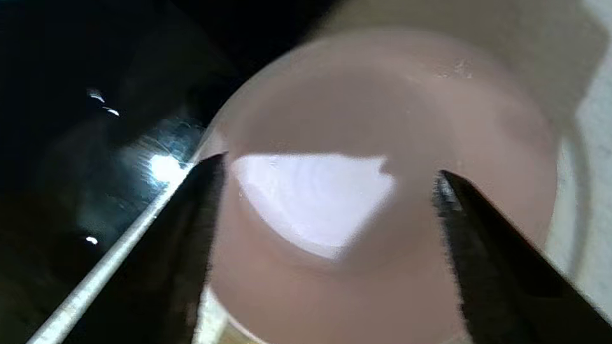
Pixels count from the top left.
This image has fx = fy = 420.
Q: From where this photo was taken, how far away is the spot at pixel (298, 83)?
A: Approx. 159 mm.
Q: how far the upturned pale pink plastic bowl at (372, 211) from the spot at pixel (298, 83)
A: Approx. 64 mm.
Q: Estimate how far the spot at pixel (484, 154) lies from the spot at pixel (416, 247) in the physical scene.
A: Approx. 50 mm.
Q: Determine whether the spot at pixel (416, 247) or the spot at pixel (611, 269) is closer to the camera.
A: The spot at pixel (416, 247).
Q: Give the depth of the spot at pixel (484, 154) relative to the camera.
A: Approx. 173 mm.
Q: What's the camera's distance to the upturned pale pink plastic bowl at (372, 211)?
A: Approx. 182 mm.
Q: In this picture, how far from the camera is the spot at pixel (308, 25)?
A: Approx. 152 mm.
Q: How far are the spot at pixel (611, 269) and the spot at pixel (308, 25) from each other?
A: Approx. 202 mm.
